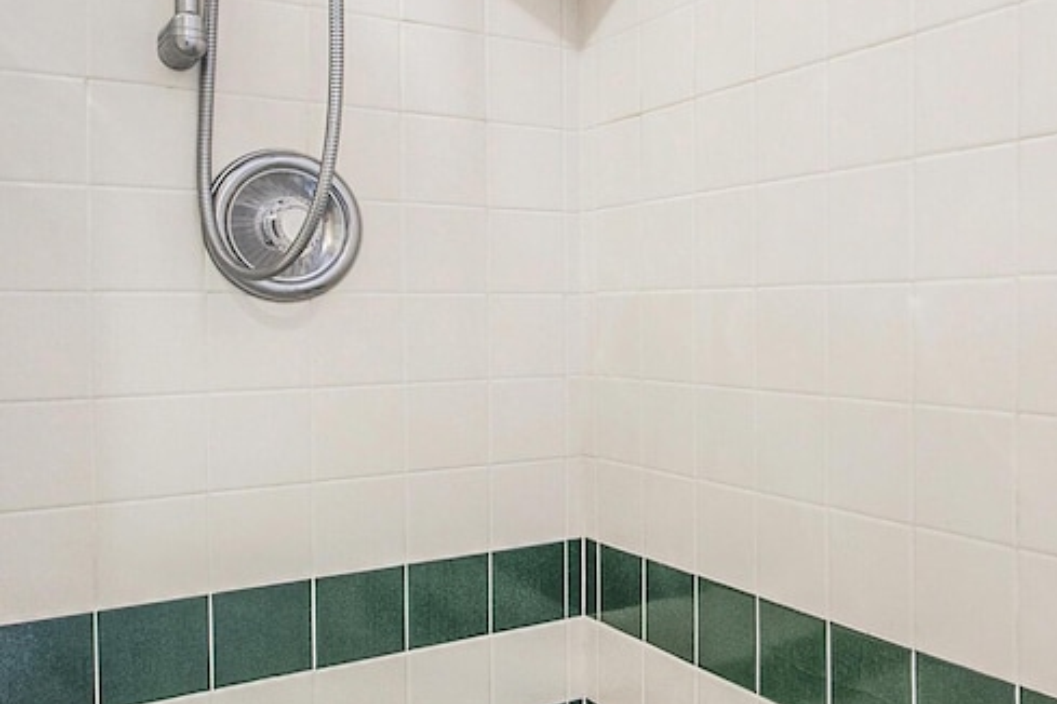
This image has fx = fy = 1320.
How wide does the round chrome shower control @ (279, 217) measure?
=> 15 centimetres
